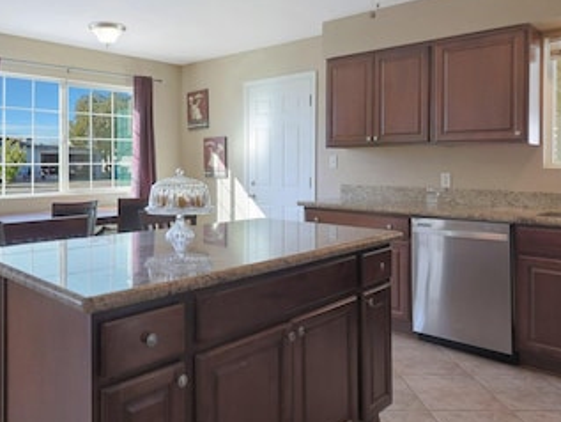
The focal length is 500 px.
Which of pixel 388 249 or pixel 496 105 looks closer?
pixel 388 249

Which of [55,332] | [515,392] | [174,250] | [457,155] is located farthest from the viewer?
[457,155]

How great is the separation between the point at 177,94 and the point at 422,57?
3.16 meters

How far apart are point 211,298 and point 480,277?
7.42 ft

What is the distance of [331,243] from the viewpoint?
2.05m

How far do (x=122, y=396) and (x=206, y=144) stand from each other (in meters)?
4.58

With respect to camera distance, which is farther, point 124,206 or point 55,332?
point 124,206

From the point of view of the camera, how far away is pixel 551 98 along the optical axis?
364cm

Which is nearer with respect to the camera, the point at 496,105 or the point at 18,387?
the point at 18,387

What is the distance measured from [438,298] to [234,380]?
2.19 meters

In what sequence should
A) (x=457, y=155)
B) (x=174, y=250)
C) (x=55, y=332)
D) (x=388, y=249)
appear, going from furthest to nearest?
(x=457, y=155) > (x=388, y=249) > (x=174, y=250) > (x=55, y=332)

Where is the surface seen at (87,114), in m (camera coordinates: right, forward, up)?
(-2.04, 5.02, 1.02)

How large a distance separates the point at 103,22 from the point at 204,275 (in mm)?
3260

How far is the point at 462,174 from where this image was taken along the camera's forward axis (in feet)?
12.7

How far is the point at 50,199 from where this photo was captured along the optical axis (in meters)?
4.71

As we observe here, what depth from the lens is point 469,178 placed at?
385cm

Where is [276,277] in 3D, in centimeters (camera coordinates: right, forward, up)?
(-2, 180, -22)

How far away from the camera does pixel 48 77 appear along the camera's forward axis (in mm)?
4622

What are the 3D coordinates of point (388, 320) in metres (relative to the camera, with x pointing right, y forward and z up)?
(0.48, 2.46, -0.49)

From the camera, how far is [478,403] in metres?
2.82

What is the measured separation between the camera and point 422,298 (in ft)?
11.8

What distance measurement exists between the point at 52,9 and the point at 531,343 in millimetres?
3991

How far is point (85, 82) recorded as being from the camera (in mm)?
4941
